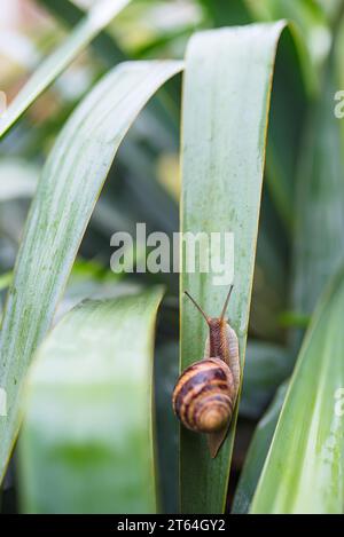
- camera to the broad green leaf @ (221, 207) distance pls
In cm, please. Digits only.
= 38.9
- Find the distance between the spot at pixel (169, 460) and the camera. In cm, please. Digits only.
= 45.3
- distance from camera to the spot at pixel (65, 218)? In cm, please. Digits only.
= 37.7
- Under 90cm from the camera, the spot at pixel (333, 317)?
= Yes
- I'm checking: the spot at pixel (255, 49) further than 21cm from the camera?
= Yes
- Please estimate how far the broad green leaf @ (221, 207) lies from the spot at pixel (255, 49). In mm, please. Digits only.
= 85
